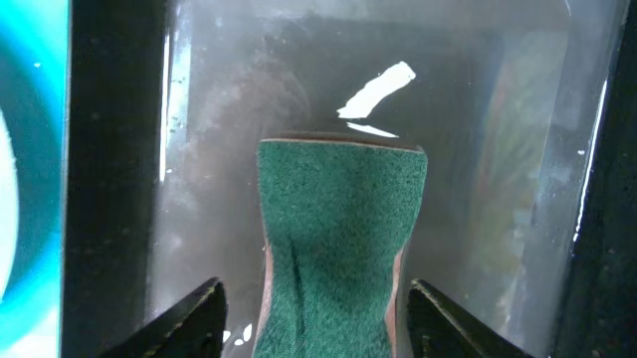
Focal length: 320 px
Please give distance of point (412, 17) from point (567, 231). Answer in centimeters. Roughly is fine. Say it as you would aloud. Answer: Eleven centimetres.
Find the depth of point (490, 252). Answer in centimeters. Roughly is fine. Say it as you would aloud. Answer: Thirteen centimetres.
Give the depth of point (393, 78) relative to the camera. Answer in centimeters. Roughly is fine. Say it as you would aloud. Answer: Thirteen centimetres.
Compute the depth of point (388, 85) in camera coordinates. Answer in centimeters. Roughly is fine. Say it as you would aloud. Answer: Thirteen centimetres.
